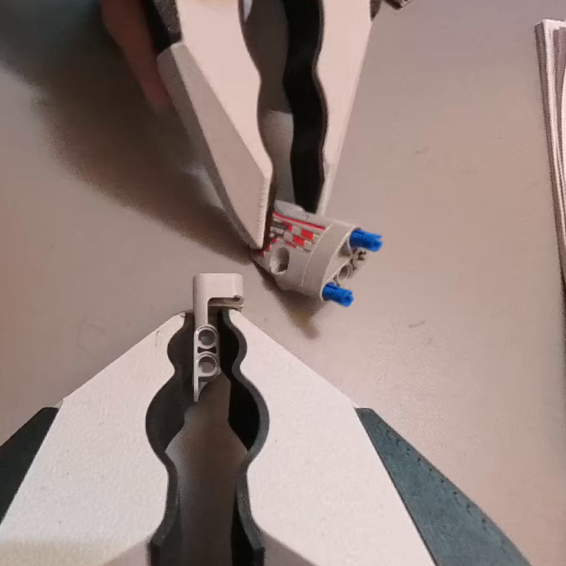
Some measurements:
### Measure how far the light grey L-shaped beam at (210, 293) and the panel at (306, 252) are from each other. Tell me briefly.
Roughly 3.6 cm.

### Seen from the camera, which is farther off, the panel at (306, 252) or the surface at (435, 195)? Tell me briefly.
The surface at (435, 195).

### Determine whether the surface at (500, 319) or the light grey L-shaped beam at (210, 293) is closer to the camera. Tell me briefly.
I'd say the light grey L-shaped beam at (210, 293).

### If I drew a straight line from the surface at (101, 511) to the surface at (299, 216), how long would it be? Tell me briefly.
That's roughly 12.2 cm.

